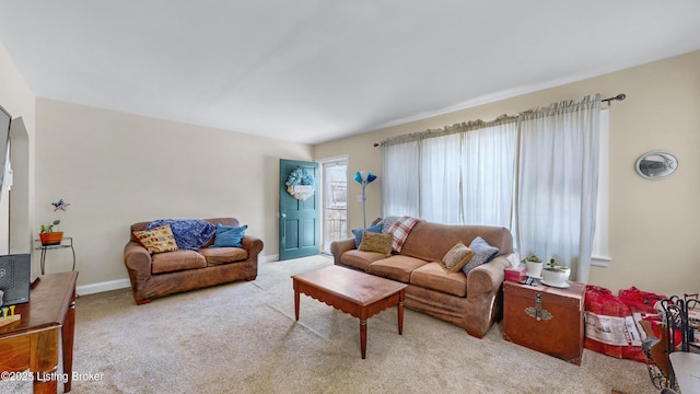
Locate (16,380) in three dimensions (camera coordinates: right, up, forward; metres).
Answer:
(-2.20, -1.21, 1.79)

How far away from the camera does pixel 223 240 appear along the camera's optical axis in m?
4.05

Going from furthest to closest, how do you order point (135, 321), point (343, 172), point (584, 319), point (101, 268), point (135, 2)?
point (343, 172), point (101, 268), point (135, 321), point (584, 319), point (135, 2)

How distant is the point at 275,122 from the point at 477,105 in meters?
2.85

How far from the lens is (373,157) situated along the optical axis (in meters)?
4.70

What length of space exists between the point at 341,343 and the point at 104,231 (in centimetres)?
350

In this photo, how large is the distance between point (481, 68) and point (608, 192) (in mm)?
1679

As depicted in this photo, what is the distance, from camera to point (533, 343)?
220cm

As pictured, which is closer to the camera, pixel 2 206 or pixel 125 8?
pixel 125 8

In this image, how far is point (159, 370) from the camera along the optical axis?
6.31 ft

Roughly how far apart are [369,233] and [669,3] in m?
3.18

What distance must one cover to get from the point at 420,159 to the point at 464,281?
1938 mm

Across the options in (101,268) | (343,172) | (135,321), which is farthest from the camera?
(343,172)

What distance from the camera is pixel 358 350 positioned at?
2152mm

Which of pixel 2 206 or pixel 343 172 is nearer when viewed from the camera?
pixel 2 206

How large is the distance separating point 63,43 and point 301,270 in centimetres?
365

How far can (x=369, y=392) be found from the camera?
1699mm

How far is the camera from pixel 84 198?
343 cm

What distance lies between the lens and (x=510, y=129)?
3121mm

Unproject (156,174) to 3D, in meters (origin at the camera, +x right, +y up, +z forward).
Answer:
(-2.82, 0.33, 3.96)

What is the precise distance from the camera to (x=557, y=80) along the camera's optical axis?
2.74 meters

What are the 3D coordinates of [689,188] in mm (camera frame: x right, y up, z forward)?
(2750, 66, 2197)

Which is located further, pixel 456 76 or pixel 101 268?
pixel 101 268
